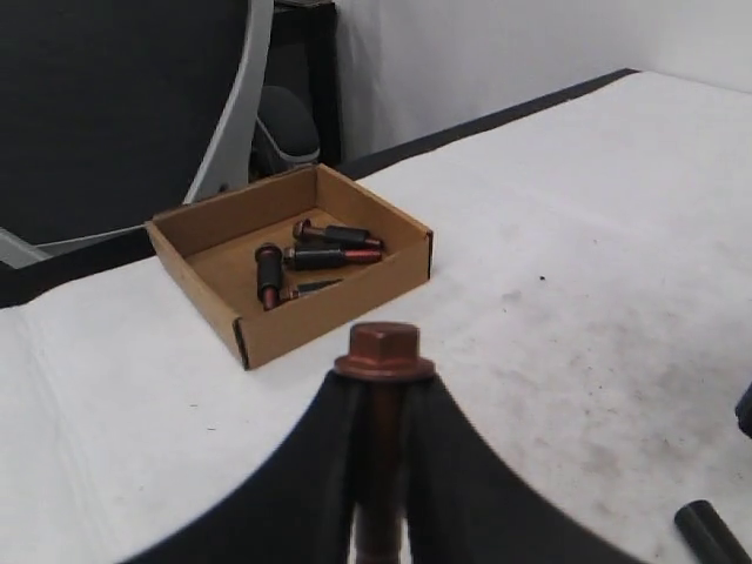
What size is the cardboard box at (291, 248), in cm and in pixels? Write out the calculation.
Actual size ≈ 16.6 cm
Opposite edges: (190, 300), (384, 201)
Apparent size = √((384 − 190)² + (300 − 201)²) = 218 px
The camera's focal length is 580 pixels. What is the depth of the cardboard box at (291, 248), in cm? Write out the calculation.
Distance = focal length × actual size / apparent size = 580 × 16.6 / 218 = 44.2 cm
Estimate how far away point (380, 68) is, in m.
1.343
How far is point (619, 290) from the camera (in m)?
0.403
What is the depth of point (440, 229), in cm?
49.0
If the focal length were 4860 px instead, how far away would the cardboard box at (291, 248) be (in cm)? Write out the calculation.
Distance = focal length × actual size / apparent size = 4860 × 16.6 / 218 = 370.1 cm
